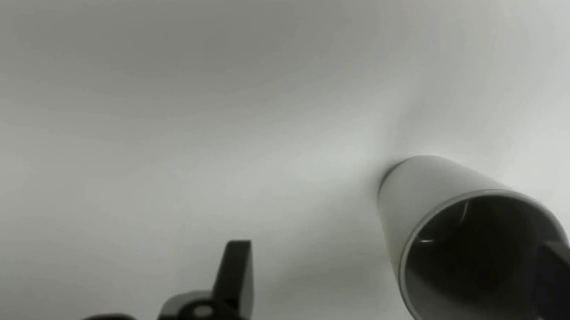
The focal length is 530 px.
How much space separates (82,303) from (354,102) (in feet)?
0.816

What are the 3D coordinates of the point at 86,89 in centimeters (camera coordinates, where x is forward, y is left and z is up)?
(35.6, 13.1, 4.6)

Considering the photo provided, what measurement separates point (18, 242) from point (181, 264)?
11.8 cm

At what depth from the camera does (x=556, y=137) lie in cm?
35.4

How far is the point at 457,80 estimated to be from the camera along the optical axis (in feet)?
1.140

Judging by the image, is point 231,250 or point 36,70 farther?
point 36,70

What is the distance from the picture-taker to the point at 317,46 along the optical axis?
0.346 metres

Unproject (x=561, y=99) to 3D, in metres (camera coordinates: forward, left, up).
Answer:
(0.348, -0.183, 0.040)

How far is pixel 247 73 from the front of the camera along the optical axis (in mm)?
351

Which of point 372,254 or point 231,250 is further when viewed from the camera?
point 372,254

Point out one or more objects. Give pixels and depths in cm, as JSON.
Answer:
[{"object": "white mug", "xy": [460, 252], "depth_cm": 33.7}]

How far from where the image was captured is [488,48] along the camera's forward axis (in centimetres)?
34.3

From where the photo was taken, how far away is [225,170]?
365 mm

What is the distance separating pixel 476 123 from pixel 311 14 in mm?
131

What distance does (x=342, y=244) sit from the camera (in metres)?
0.375

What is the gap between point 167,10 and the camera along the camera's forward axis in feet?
1.130
